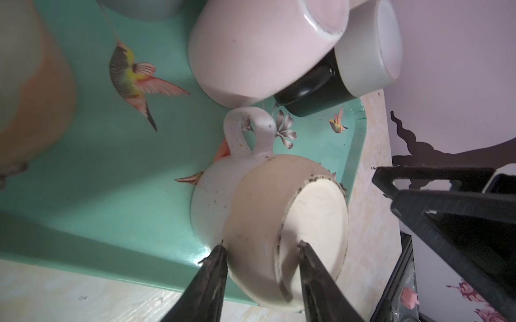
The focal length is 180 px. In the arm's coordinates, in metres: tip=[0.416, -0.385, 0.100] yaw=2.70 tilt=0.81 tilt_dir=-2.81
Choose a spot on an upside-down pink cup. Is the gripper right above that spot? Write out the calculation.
Upside-down pink cup: pixel (260, 47)
Where the gripper would land: (259, 257)
Offset right in the image ≈ 0.001 m
Offset up in the image ≈ 0.106 m
Image right, in the arm's axes = (cos(yaw), sin(yaw)) = (cos(2.70), sin(2.70)) = (-0.904, 0.427)
Image up, in the arm's axes = (-sin(yaw), cos(yaw)) = (-0.427, -0.904)
Move = offset right × image right + offset up × image up = 0.001 × (-0.904, 0.427) + 0.106 × (-0.427, -0.904) = (-0.046, -0.095) m
New position = tip + move = (0.416, -0.385) + (-0.046, -0.095) = (0.370, -0.480) m
Distance to move = √((-0.046)² + (-0.095)²) = 0.106 m
Lined up (within 0.02 m)? 0.106 ≥ 0.02, so no
